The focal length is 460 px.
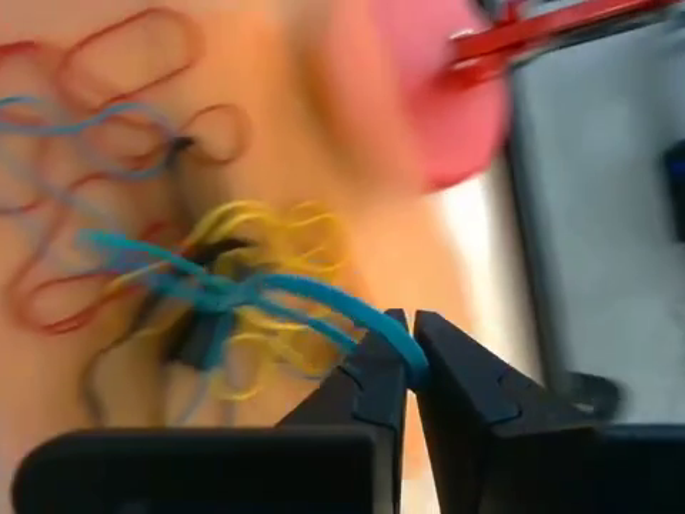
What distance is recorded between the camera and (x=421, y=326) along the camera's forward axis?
3.76 inches

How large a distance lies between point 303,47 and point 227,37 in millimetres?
42

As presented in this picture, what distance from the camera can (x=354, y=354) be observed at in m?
0.081

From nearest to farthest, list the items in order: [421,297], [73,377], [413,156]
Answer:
1. [73,377]
2. [413,156]
3. [421,297]

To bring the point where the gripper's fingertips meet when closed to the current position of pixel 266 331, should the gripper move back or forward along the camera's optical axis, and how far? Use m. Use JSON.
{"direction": "forward", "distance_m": 0.134}

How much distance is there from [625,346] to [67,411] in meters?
2.226

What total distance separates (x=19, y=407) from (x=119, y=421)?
0.124ft

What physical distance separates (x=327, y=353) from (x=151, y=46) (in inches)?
7.12

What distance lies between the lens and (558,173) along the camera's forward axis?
1802mm

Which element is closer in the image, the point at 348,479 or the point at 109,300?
the point at 348,479

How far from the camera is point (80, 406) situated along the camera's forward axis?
0.207 metres

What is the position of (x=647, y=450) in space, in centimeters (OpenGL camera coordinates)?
(2.3, -1.5, -3.3)

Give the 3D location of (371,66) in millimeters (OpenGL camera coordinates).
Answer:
(16, 103, -251)

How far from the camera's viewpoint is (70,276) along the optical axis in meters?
0.209

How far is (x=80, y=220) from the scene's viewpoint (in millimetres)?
212

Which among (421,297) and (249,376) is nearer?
(249,376)

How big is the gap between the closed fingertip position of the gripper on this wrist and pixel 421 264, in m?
0.201

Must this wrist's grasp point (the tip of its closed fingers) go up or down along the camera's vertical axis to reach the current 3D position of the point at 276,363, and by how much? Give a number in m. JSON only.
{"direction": "down", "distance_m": 0.039}

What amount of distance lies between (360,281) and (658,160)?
252.9 cm

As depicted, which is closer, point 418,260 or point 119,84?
point 119,84

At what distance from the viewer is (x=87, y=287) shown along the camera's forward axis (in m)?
0.211

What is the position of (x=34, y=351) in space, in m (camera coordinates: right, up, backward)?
(-0.127, -0.039, -0.201)

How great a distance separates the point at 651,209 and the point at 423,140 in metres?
2.348

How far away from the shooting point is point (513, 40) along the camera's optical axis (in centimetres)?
23.8

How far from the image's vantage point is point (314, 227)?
26.7 centimetres

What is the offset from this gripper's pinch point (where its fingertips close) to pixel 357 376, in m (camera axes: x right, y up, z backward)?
(-0.016, -0.001, 0.036)

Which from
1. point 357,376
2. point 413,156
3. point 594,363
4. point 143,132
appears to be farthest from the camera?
point 594,363
